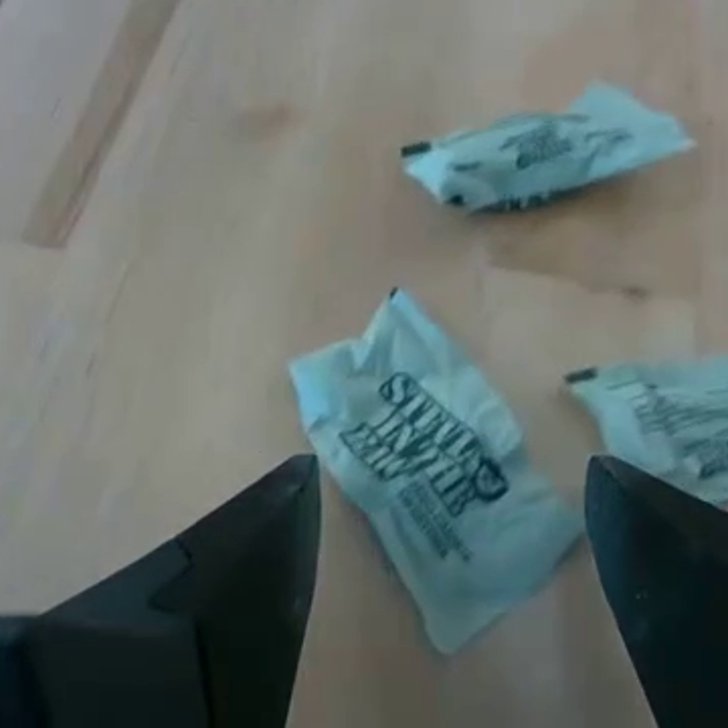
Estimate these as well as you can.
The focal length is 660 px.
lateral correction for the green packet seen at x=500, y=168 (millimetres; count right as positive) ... +11
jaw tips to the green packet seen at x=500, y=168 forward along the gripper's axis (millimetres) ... 42
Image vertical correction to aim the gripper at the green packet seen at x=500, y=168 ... up
